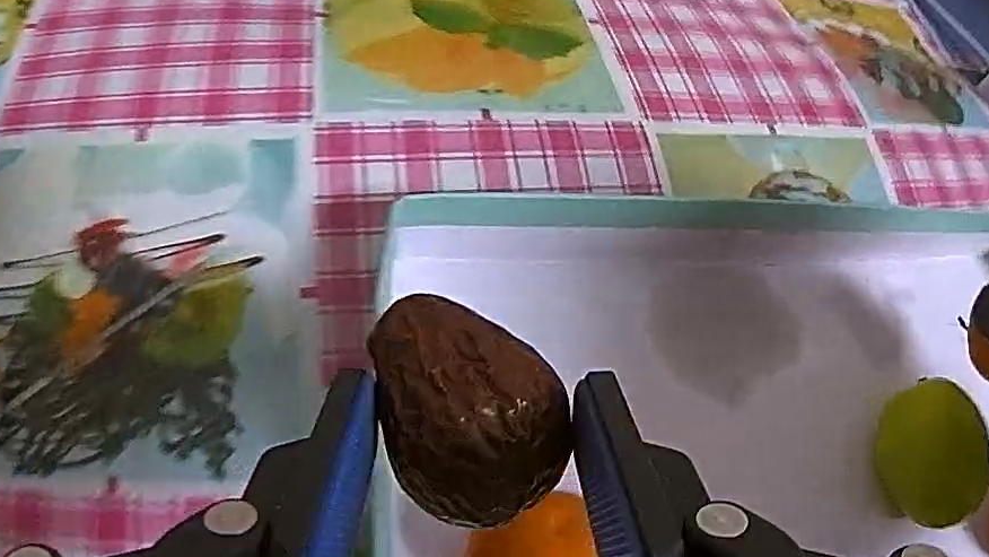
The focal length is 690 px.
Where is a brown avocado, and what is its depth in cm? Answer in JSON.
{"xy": [467, 427], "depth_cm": 9.9}
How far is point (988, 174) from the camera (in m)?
0.29
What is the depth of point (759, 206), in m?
0.22
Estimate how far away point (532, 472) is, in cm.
10.1
